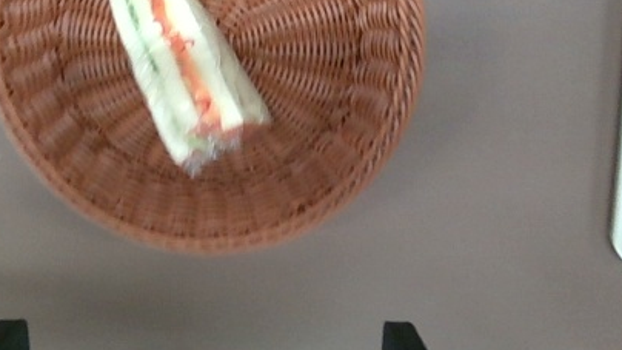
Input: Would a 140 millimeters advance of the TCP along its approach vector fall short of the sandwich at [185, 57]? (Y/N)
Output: Y.
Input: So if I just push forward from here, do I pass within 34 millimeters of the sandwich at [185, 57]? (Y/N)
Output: N.
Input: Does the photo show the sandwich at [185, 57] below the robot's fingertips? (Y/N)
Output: N.
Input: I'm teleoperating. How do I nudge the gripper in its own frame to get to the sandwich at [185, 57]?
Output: Left 28 millimeters, up 67 millimeters, forward 204 millimeters.
